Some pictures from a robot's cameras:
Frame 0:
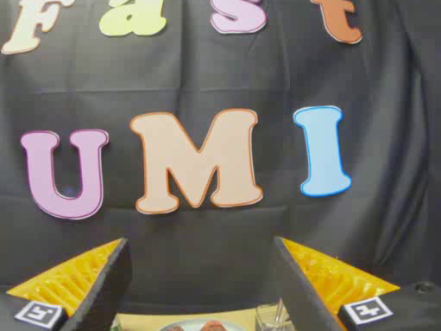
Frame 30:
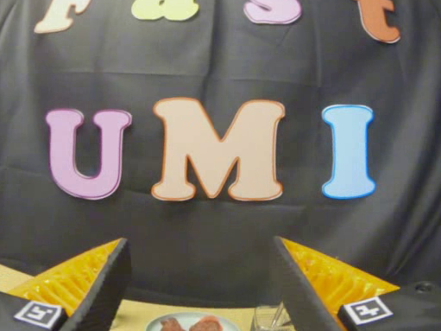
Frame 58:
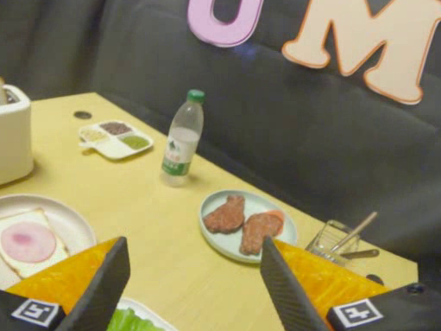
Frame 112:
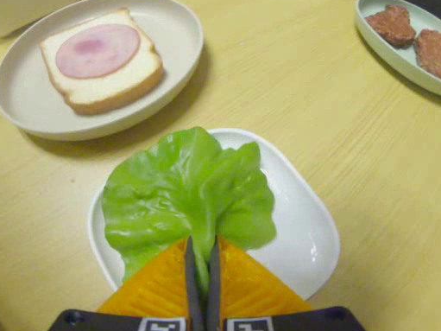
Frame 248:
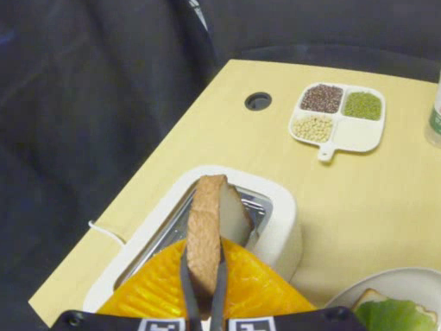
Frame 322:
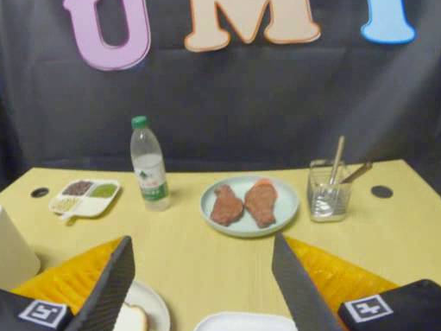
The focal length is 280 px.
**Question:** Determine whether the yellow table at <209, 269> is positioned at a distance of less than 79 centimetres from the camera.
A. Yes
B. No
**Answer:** A. Yes

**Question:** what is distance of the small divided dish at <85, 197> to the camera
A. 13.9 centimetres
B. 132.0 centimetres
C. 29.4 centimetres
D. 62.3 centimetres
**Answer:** D. 62.3 centimetres

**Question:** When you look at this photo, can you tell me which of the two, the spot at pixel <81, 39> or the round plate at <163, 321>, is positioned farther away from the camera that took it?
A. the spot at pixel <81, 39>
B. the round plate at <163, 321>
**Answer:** A. the spot at pixel <81, 39>

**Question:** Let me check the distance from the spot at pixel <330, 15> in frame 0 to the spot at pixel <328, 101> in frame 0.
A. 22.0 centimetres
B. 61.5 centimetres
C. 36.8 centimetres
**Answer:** C. 36.8 centimetres

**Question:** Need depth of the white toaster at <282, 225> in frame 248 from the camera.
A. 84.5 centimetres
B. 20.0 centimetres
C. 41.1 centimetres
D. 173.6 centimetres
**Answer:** B. 20.0 centimetres

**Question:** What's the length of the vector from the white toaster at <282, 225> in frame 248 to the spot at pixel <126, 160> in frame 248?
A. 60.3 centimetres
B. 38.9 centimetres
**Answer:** A. 60.3 centimetres

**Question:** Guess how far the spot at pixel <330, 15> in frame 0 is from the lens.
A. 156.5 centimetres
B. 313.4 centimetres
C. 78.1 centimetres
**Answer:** C. 78.1 centimetres

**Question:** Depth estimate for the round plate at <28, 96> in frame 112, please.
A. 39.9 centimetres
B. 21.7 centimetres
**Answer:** B. 21.7 centimetres

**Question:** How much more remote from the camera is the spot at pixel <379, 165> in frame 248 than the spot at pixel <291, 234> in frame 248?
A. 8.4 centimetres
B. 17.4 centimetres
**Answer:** B. 17.4 centimetres

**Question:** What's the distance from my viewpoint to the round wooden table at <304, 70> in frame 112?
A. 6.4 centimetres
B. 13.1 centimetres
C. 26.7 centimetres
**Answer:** C. 26.7 centimetres

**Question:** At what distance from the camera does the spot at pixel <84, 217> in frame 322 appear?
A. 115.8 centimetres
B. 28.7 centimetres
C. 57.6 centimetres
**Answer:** C. 57.6 centimetres

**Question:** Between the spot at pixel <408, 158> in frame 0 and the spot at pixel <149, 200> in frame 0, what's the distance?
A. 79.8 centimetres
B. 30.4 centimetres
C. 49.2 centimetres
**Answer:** A. 79.8 centimetres

